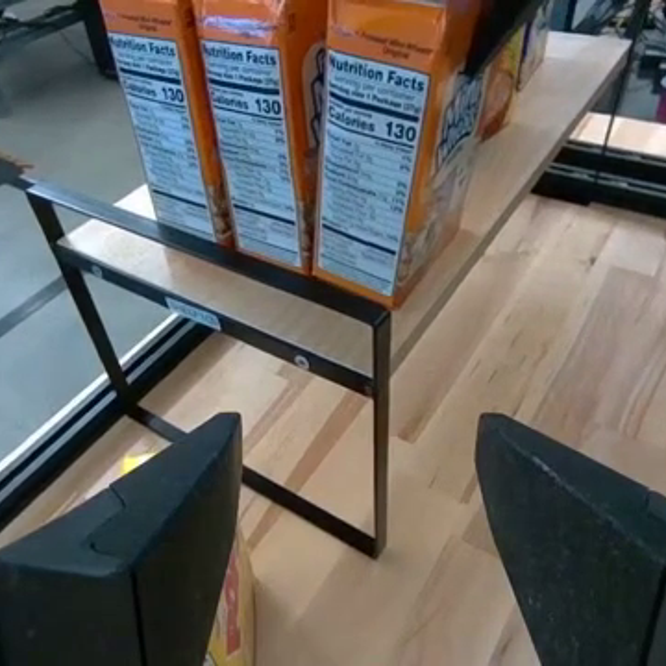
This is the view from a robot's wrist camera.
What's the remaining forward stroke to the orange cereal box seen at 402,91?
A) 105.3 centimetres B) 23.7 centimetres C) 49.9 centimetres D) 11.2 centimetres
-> D
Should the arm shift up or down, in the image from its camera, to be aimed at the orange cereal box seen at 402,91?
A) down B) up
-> B
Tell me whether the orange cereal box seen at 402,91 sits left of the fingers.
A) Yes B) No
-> B
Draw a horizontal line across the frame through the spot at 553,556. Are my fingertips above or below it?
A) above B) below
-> A
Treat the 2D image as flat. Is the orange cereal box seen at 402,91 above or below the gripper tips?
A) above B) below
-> A
